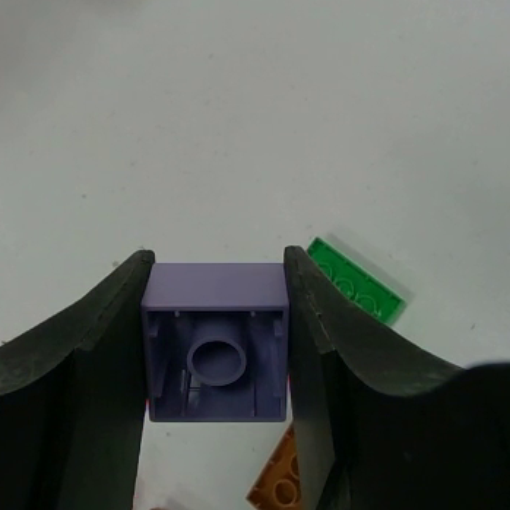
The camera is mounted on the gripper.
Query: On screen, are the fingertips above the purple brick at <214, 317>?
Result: Yes.
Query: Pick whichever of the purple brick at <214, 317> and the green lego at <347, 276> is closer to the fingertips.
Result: Closer one's the purple brick.
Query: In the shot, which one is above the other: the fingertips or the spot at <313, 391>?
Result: The fingertips appear above the spot at <313, 391> in the shot.
